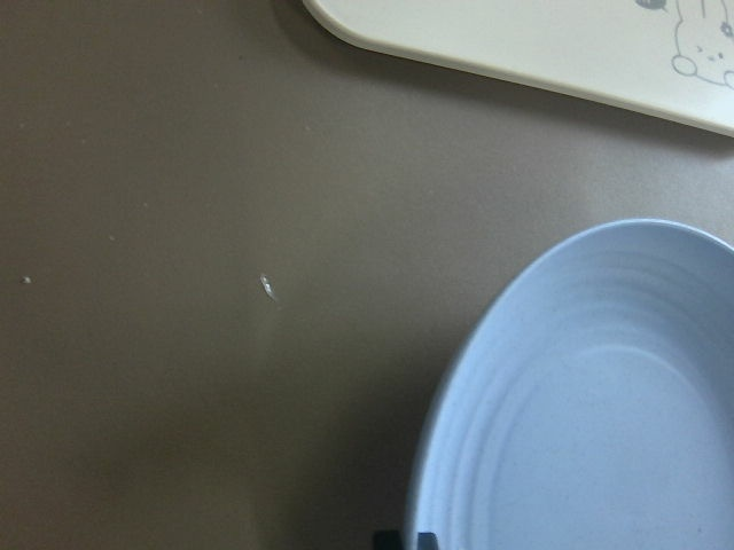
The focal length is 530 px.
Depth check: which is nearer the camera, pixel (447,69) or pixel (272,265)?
pixel (272,265)

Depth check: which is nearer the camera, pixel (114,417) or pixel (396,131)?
pixel (114,417)

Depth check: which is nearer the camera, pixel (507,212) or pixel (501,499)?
pixel (501,499)

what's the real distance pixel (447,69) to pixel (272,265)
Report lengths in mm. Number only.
135

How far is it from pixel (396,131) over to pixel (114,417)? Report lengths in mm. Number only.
170

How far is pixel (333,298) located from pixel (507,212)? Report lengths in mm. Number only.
99

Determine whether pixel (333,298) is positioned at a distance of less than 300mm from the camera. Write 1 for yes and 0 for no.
1

